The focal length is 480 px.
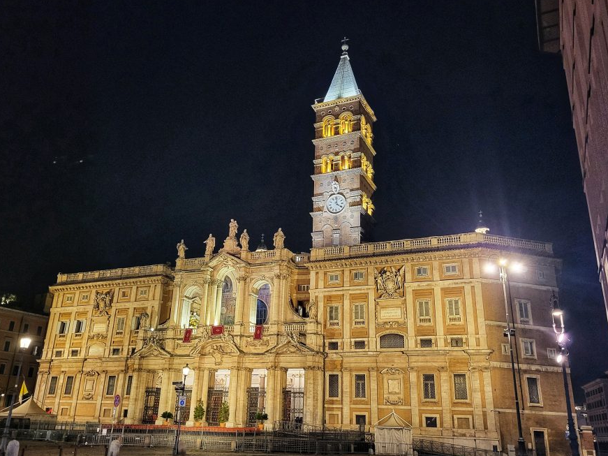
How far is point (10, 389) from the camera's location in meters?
67.2

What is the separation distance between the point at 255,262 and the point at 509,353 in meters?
26.9

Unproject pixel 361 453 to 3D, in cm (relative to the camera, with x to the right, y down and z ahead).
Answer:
(437, 1703, 3642)

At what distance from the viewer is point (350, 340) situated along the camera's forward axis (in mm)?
46894

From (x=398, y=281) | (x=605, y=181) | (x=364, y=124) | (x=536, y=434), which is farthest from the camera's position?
(x=364, y=124)

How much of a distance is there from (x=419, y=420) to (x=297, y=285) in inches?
760

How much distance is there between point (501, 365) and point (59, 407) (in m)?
47.6

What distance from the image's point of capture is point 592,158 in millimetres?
17964

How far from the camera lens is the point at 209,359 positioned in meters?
49.9

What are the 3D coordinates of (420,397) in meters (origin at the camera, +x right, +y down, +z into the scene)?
(10.33, 15.04, 42.84)

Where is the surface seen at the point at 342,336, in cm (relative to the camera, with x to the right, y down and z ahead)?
(377, 1064, 4739)

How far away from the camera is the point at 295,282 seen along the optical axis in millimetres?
54238

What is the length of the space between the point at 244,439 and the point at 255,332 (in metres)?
16.0

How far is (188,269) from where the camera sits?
55368 millimetres

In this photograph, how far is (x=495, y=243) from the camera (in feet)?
149

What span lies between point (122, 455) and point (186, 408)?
76.6 feet

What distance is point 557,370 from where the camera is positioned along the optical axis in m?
42.4

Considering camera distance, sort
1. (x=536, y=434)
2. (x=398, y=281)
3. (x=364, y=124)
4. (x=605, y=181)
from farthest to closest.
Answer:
(x=364, y=124) → (x=398, y=281) → (x=536, y=434) → (x=605, y=181)

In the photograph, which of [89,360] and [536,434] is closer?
[536,434]

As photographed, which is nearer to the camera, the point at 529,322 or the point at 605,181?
the point at 605,181

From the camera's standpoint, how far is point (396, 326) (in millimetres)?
45981

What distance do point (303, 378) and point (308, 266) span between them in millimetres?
11636

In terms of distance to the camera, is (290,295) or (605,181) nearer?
(605,181)
